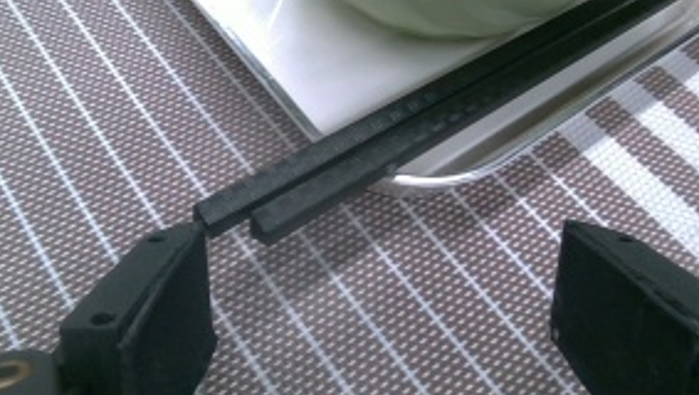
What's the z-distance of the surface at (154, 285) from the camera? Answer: 7.3 cm
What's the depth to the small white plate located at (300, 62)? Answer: 15.2 cm
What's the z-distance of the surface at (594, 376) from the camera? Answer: 8.7 cm
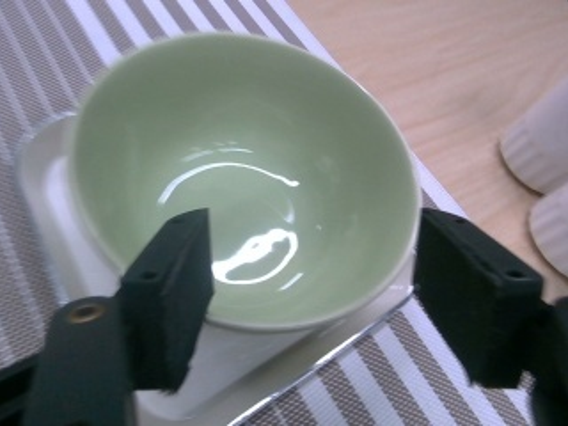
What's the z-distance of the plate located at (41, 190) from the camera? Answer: 17.3 cm
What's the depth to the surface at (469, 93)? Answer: 31.3 cm
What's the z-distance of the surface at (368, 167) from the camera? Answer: 17.0 cm
